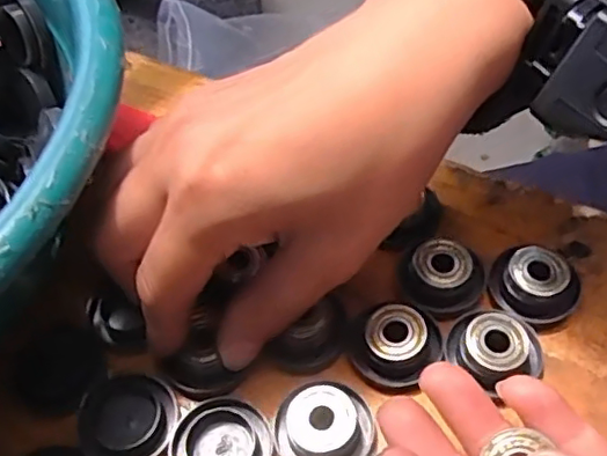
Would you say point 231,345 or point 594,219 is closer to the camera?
point 231,345

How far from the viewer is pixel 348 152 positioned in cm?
18.6

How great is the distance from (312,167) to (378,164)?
19 mm

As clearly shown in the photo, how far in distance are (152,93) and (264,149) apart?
0.559ft

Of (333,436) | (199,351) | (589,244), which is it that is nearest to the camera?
(333,436)

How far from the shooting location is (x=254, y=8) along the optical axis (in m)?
1.16

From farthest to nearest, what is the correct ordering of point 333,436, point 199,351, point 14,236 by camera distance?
point 199,351, point 333,436, point 14,236

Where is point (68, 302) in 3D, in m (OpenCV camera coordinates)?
(-0.087, 0.028, 0.255)

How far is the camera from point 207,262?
0.627 feet

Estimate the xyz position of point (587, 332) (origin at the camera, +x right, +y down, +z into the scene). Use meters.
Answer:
(0.103, 0.038, 0.242)

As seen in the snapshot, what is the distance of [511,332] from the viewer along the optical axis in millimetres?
229

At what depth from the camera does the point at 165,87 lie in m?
0.34

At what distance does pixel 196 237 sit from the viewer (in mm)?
185

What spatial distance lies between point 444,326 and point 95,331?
0.13m

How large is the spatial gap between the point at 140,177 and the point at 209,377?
7.5 centimetres

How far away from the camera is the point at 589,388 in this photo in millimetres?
228

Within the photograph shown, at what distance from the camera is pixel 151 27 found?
45.34 inches

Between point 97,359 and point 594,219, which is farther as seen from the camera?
point 594,219

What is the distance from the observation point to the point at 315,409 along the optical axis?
0.22 metres

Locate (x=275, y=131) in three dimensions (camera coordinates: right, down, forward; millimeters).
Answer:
(-8, -26, 187)

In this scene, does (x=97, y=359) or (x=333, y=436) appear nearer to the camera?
(x=333, y=436)
